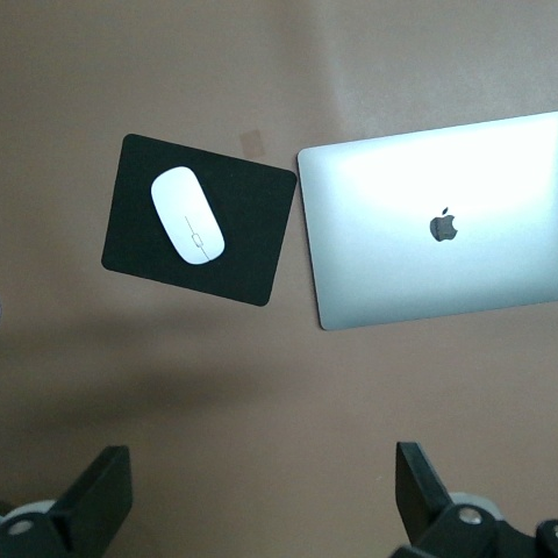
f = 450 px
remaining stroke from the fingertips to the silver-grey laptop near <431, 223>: 0.35 metres
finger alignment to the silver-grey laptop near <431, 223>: right: 0.16 metres; up: 0.10 metres
